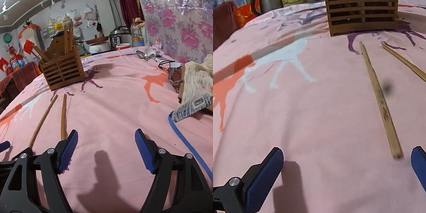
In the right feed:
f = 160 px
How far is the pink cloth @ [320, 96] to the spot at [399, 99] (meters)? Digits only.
0.083

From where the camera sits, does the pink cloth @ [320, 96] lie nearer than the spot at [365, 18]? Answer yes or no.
yes

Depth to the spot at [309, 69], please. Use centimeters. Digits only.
21.4

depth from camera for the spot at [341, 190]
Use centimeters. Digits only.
9.8

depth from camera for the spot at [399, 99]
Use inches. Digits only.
5.7

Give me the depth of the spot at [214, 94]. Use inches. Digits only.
9.0

